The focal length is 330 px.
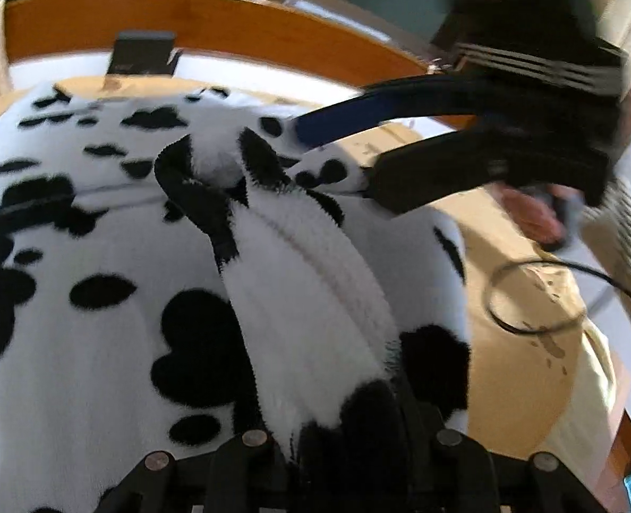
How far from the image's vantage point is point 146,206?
18.9cm

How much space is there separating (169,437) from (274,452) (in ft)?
0.169

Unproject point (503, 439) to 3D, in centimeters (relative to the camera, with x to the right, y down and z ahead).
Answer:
(11.9, 11.6, 15.8)

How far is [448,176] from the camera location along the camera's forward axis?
0.091 meters

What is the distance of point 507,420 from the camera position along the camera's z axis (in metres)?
0.170

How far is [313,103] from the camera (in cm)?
57.6

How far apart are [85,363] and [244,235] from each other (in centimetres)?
9.0

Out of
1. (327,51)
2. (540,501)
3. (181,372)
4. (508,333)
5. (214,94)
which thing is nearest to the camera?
(540,501)

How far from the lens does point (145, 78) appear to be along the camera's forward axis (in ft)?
1.354

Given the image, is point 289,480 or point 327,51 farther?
point 327,51

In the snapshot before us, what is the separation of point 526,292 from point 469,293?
112 millimetres

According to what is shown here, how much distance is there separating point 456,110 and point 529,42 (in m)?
0.054

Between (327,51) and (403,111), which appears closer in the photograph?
(403,111)

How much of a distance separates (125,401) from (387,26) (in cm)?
78.8

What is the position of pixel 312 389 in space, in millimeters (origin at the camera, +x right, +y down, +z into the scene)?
(-1, 35, 82)

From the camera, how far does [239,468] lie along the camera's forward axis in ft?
0.216

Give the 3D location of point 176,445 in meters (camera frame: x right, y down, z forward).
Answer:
(-0.054, 0.067, 0.097)

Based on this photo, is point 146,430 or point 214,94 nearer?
point 146,430

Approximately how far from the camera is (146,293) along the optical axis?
0.144 metres

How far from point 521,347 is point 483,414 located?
3.82 inches

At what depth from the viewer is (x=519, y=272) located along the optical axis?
0.340 m

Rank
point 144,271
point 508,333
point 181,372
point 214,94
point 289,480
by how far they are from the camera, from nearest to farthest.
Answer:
point 289,480, point 181,372, point 144,271, point 508,333, point 214,94

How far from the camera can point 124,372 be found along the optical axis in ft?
0.363
